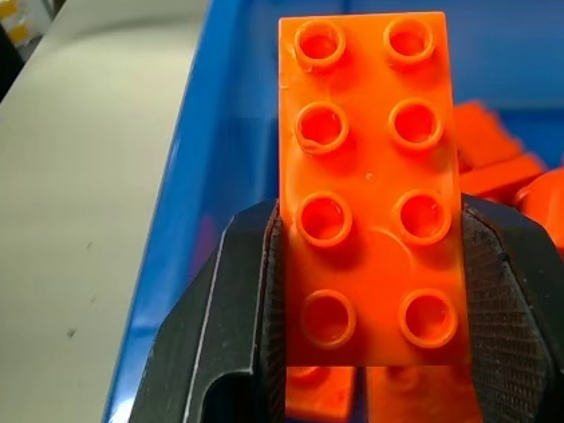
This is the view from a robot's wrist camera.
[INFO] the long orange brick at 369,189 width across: 30 mm.
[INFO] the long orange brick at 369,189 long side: 61 mm.
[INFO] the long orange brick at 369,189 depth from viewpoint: 89 mm.
